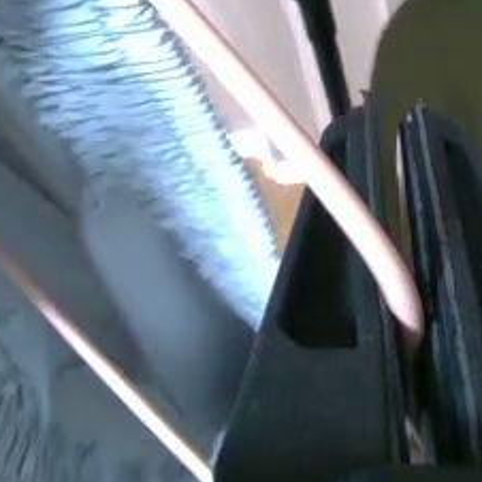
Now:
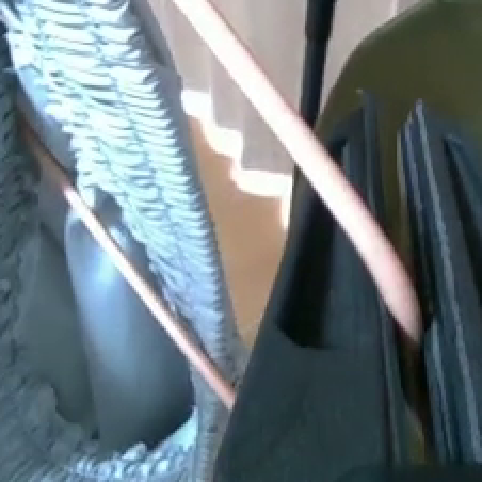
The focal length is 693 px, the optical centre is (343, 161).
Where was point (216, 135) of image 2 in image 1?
[239, 139]
